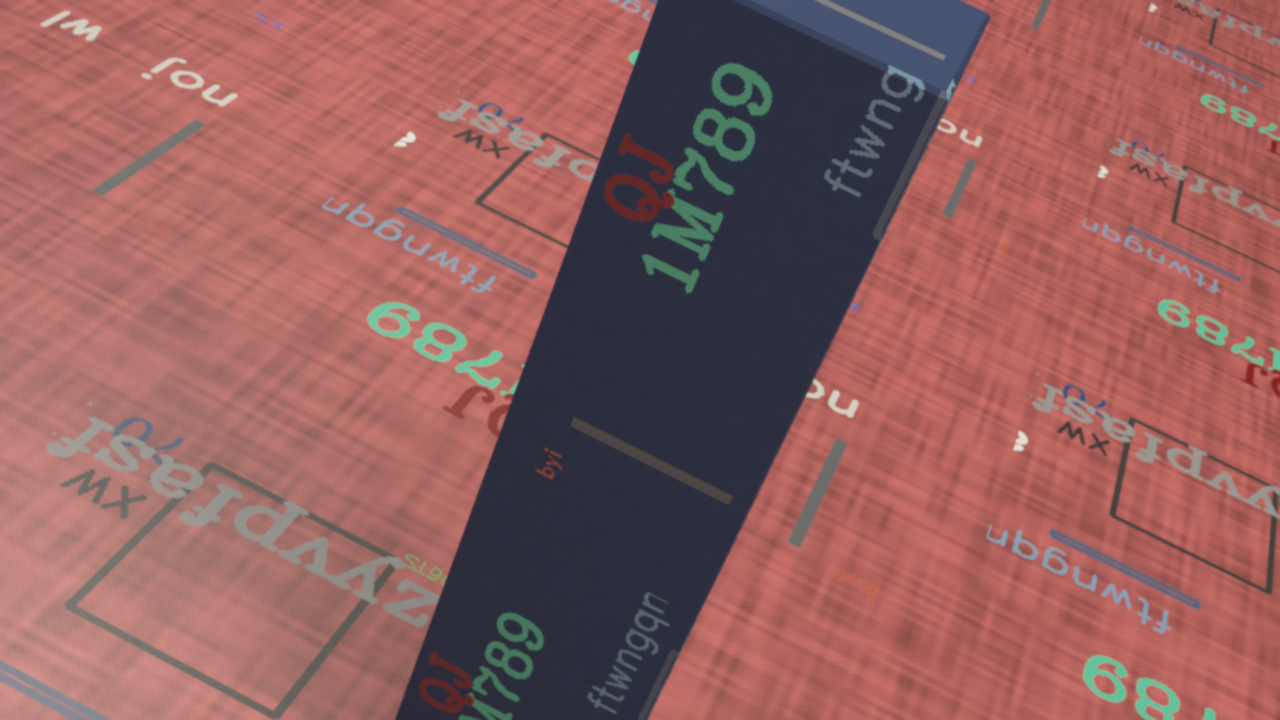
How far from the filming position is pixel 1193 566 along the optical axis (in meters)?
0.527

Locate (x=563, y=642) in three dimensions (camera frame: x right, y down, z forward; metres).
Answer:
(-0.014, 0.052, 0.327)

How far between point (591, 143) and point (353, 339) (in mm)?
155

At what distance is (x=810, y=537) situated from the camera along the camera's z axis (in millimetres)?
479

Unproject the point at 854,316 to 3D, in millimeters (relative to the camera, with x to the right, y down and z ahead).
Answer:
(69, -14, 576)

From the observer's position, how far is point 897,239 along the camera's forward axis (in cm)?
62.5

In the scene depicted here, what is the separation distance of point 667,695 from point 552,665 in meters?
0.092

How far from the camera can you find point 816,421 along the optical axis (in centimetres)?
52.3

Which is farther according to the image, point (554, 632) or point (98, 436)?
point (98, 436)

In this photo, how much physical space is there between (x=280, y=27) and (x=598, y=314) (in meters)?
0.348

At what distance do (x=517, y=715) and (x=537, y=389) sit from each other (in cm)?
7.4

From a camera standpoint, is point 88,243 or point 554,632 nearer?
point 554,632

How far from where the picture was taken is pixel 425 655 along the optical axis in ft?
1.115

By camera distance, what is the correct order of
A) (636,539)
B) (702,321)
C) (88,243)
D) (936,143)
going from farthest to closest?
(936,143) > (88,243) > (636,539) > (702,321)

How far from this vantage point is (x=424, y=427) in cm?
46.4

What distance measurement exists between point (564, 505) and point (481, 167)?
0.279 metres

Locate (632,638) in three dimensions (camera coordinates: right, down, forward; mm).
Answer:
(-1, 50, 321)

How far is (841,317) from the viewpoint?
27.5cm

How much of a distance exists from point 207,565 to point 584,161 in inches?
9.40

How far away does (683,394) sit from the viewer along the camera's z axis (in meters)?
0.292

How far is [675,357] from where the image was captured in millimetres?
289

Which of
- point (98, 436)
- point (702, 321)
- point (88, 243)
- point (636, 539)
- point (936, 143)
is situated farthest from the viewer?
point (936, 143)
